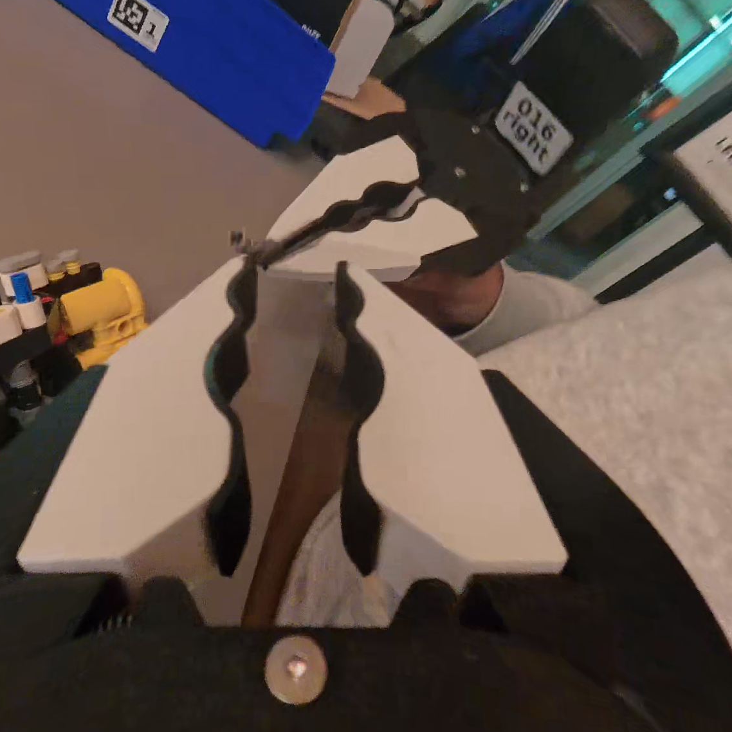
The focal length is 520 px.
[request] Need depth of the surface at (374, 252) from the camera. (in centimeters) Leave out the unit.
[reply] 20.3
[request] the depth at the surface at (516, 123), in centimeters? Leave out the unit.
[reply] 26.4
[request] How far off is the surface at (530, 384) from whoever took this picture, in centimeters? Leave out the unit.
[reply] 26.5
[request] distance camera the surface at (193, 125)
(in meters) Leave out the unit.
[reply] 0.380
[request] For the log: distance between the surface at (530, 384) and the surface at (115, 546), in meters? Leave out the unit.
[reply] 0.229
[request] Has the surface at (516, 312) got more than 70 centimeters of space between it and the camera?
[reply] no
